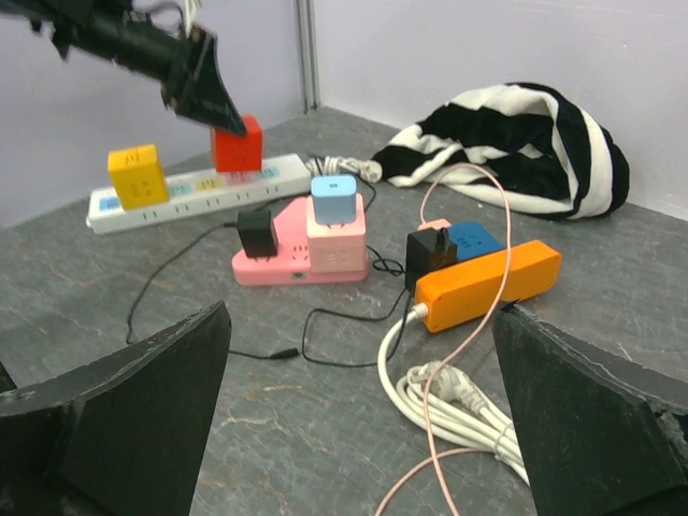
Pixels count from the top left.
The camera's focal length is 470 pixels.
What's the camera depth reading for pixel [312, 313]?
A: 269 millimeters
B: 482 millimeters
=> B
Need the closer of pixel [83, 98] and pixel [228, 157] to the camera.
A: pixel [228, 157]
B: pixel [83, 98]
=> A
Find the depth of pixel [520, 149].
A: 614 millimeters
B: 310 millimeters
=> A
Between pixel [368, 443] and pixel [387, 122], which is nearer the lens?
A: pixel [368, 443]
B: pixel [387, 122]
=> A
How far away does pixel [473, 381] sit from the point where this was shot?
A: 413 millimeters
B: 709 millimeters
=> A
